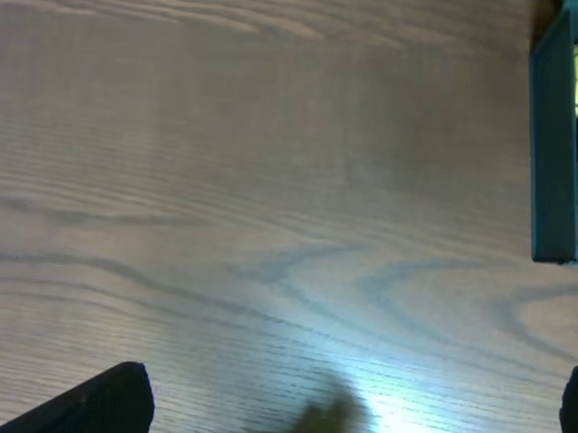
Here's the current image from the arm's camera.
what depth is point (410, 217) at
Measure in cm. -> Point (410, 217) lies at roughly 38 cm from the camera.
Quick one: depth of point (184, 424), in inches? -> The distance between the lens and point (184, 424) is 16 in.
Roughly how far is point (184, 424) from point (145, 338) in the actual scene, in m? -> A string stretched from point (184, 424) to point (145, 338) would measure 0.08 m.
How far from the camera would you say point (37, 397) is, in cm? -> The range from the camera to point (37, 397) is 44 cm.
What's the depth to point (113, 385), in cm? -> The camera is separated from point (113, 385) by 9 cm.
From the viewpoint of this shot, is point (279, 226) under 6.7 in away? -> no
